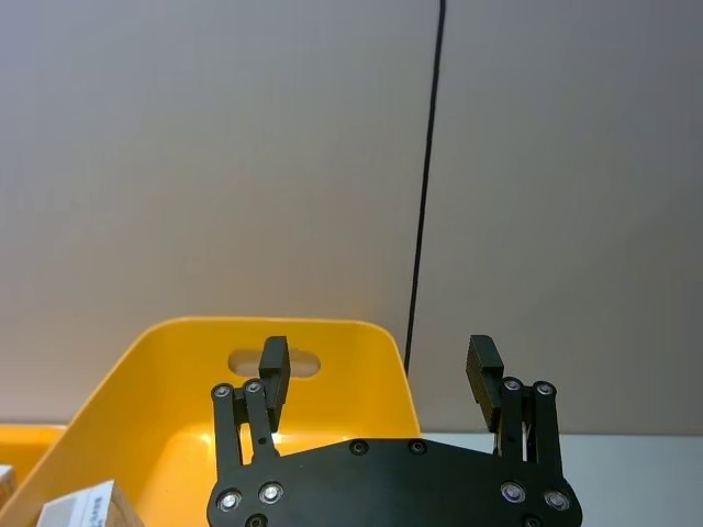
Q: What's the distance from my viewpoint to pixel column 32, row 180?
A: 13 in.
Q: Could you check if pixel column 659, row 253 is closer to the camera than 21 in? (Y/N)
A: Y.
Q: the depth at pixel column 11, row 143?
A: 12 in.
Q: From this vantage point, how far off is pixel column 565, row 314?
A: 14 in.
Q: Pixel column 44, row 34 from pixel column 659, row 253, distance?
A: 19 in.
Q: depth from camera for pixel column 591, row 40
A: 11 in.
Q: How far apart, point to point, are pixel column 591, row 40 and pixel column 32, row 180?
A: 16 in.
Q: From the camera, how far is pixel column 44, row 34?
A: 11 in.
